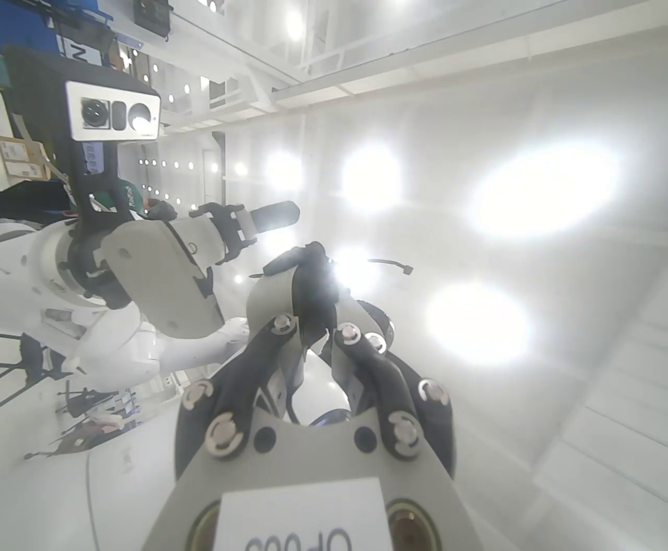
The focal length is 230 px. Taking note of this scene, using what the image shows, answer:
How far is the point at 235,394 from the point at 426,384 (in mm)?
61

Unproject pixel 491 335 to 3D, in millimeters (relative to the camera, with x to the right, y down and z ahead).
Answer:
(2600, 944, 3542)

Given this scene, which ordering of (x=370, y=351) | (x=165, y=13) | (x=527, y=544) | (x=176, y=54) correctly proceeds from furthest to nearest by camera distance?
(x=176, y=54)
(x=165, y=13)
(x=527, y=544)
(x=370, y=351)

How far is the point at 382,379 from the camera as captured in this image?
75mm

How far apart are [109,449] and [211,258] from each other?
0.412m

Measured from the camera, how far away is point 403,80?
3622 mm

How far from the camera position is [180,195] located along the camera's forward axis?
598.4cm

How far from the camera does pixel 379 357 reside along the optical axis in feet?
0.278

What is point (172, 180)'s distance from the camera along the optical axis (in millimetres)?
5921

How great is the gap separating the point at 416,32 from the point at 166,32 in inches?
156.96

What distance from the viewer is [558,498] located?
3.152 metres

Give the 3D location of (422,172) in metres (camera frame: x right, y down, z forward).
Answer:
(1.549, -1.550, 3.557)

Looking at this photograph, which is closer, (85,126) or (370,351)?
(370,351)

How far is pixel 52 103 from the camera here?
110 mm

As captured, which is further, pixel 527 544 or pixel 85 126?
pixel 527 544

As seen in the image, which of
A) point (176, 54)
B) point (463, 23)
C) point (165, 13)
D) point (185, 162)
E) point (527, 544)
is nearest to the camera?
point (463, 23)

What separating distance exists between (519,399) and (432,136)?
4069 mm

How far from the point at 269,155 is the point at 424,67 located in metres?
3.137

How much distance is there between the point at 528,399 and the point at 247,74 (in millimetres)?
7227

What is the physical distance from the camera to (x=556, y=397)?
3.204m

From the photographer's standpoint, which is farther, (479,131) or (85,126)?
(479,131)

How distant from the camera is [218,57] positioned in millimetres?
4189

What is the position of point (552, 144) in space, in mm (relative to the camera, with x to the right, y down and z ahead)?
(2732, -1527, 2741)
